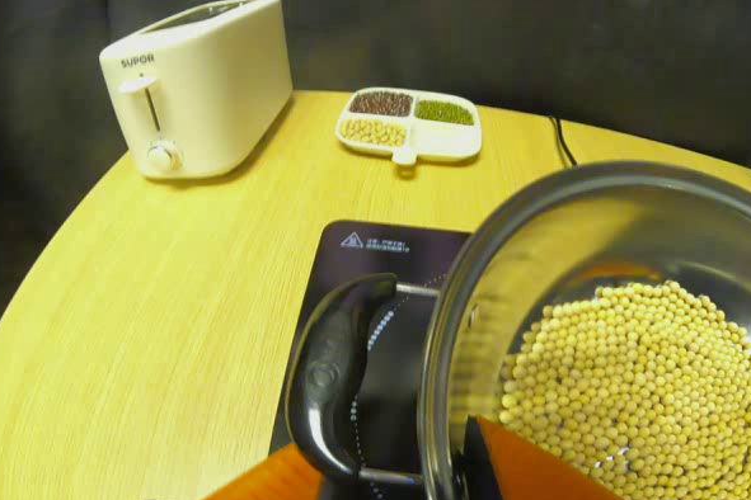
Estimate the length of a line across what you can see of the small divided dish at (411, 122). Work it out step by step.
True span ≈ 14.4 cm
Edge pixels: (336, 120), (482, 135)
Span in pixels = √((482 − 336)² + (135 − 120)²) = 147 px
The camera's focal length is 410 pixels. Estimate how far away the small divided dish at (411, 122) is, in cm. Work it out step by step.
Depth = focal length × true span ÷ span in pixels = 410 × 14.4 ÷ 147 = 40.2 cm
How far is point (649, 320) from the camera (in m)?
0.195
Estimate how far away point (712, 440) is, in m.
0.146
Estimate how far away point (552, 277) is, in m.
0.195
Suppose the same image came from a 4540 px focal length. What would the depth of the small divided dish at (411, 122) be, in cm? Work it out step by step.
Depth = focal length × true span ÷ span in pixels = 4540 × 14.4 ÷ 147 = 444.7 cm
